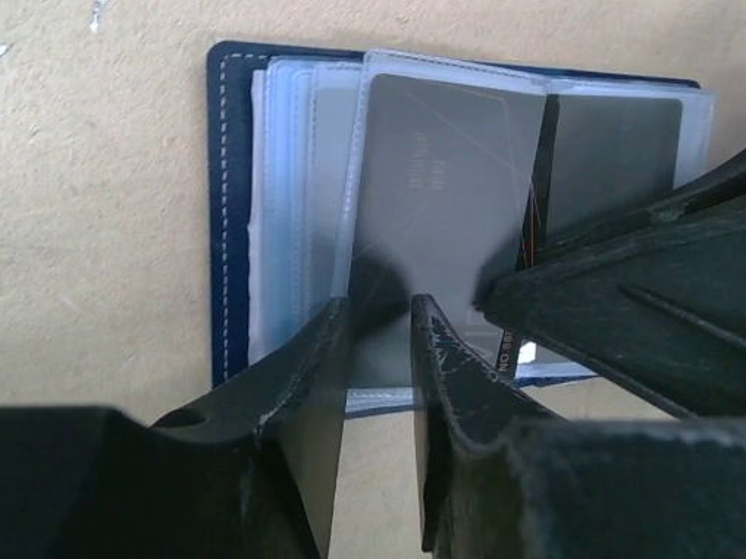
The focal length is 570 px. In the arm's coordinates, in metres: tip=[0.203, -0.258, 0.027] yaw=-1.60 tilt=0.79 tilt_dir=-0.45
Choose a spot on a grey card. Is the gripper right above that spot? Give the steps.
Grey card: at (448, 156)
Where the gripper would land: (371, 301)
Gap right in the image ≈ 0.020 m
Gap up in the image ≈ 0.039 m
Image right, in the arm's axes = (cos(yaw), sin(yaw)) = (cos(-1.60), sin(-1.60)) = (-0.029, -1.000)
Image up, in the arm's axes = (-sin(yaw), cos(yaw)) = (1.000, -0.029)
Move = gap right × image right + gap up × image up = 0.020 × (-0.029, -1.000) + 0.039 × (1.000, -0.029) = (0.038, -0.021) m
New position = tip + move = (0.203, -0.258) + (0.038, -0.021) = (0.241, -0.279) m
Length of the move = √(0.038² + (-0.021)²) = 0.043 m
Lined up (within 0.02 m)? 0.043 ≥ 0.02, so no
